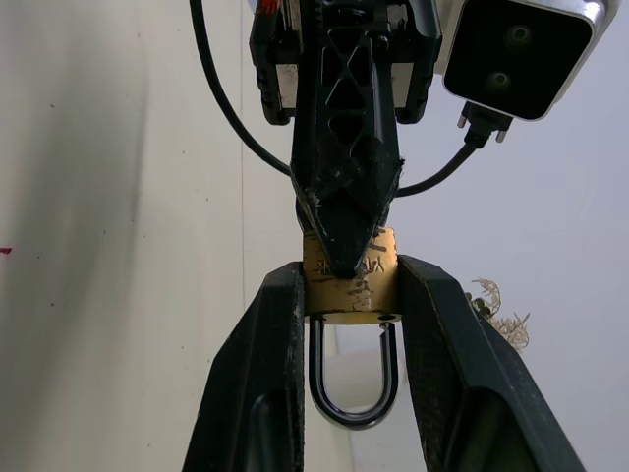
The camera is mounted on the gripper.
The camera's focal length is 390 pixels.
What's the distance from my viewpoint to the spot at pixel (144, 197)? Close to 268 mm.
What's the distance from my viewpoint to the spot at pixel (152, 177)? Close to 281 mm.
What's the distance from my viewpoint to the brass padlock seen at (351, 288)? Close to 89 mm.
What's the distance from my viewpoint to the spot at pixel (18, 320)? Close to 162 mm.
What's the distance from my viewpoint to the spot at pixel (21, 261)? Close to 170 mm.
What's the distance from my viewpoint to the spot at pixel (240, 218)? Close to 397 mm.
